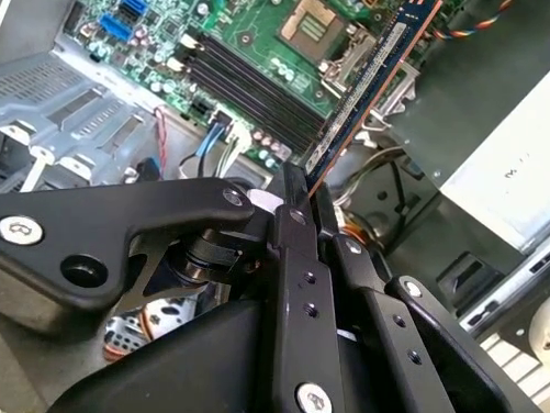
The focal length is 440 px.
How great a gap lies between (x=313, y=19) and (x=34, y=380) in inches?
13.05

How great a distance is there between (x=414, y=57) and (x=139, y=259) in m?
0.32

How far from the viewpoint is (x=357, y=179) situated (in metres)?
0.40

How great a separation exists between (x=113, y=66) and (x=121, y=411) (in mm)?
343

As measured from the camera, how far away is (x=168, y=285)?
0.10 metres

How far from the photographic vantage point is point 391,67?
131 mm

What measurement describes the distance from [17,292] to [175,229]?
0.112 feet

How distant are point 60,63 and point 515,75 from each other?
32.6 centimetres

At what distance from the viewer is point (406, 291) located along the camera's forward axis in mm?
110

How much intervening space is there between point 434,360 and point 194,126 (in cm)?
32.2

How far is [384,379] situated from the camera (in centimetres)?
7.8

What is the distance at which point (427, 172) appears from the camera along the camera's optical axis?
274 millimetres

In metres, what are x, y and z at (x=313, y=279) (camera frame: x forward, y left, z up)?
(0.094, -0.008, -0.016)

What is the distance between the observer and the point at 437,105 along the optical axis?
0.31 meters

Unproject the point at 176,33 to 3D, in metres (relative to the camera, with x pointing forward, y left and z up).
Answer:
(0.341, 0.078, 0.136)

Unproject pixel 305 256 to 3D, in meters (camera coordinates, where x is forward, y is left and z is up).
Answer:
(0.101, -0.007, -0.012)

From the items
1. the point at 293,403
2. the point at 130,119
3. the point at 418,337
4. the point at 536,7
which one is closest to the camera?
the point at 293,403

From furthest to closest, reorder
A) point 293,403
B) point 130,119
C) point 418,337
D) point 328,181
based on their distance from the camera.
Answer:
point 328,181 > point 130,119 > point 418,337 > point 293,403

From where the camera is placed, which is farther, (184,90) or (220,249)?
(184,90)

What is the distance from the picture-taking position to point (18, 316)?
65 mm

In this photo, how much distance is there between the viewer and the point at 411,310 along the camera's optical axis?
0.347ft

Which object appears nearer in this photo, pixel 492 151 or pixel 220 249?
pixel 220 249

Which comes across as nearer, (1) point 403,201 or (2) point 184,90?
(2) point 184,90
